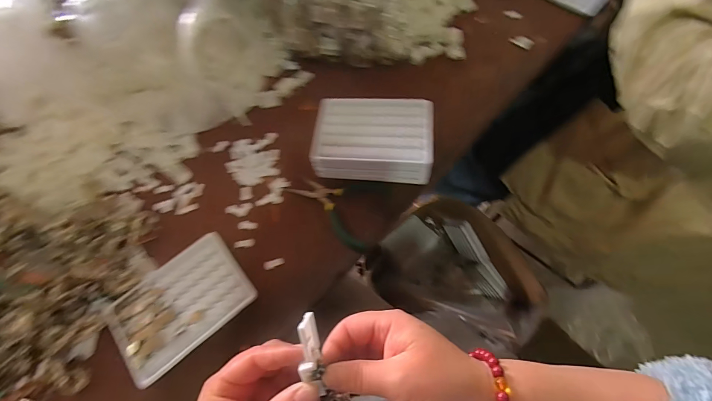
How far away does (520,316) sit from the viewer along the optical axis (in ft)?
2.51

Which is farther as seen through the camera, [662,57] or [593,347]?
[593,347]

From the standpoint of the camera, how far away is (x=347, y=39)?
0.46 m

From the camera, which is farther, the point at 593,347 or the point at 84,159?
the point at 593,347

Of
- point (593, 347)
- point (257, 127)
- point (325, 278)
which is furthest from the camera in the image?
point (593, 347)

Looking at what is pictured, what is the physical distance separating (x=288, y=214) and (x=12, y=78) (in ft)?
1.12

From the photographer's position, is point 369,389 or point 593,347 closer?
point 369,389

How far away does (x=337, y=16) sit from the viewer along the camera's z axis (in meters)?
0.44

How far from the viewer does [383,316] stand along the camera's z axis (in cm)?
24.6

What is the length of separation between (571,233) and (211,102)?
63.2 centimetres

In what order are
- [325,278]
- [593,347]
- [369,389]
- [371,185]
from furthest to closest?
[593,347], [371,185], [325,278], [369,389]

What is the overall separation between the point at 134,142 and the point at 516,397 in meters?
0.49

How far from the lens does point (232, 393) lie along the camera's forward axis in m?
0.23

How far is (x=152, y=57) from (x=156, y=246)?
0.25 metres

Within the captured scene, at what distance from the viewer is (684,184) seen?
449 millimetres

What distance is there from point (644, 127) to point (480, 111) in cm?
18.7

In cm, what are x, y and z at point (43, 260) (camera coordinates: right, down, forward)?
(-34.7, 6.7, 36.5)

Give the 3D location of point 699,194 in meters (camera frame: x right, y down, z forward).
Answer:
(0.459, -0.008, 0.439)

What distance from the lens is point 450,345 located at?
0.758ft

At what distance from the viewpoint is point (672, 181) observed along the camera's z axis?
0.46 metres

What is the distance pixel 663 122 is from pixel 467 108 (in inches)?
8.44

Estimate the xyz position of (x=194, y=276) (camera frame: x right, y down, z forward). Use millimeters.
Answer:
(-176, 82, 356)

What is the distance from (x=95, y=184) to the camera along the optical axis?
40.7 cm
